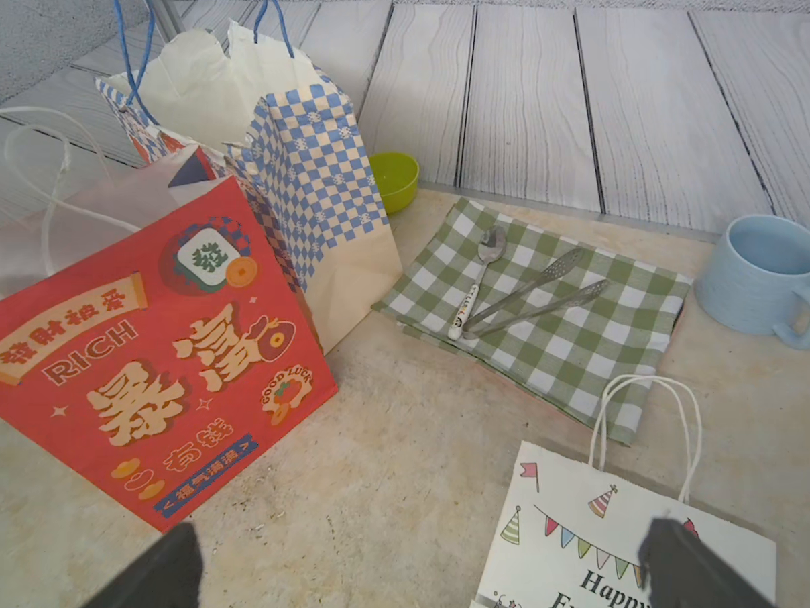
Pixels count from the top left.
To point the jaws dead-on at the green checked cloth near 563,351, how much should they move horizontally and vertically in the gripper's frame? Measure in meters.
Right 0.141 meters; down 0.199 meters
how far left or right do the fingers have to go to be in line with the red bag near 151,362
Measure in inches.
Left 8.4 inches
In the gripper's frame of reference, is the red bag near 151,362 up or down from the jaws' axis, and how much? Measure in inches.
Down 4.8 inches
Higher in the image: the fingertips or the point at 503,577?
The fingertips
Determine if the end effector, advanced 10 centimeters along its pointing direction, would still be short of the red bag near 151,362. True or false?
True
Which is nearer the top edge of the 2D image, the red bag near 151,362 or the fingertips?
The red bag near 151,362
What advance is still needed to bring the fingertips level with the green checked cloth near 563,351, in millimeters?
~335 millimeters
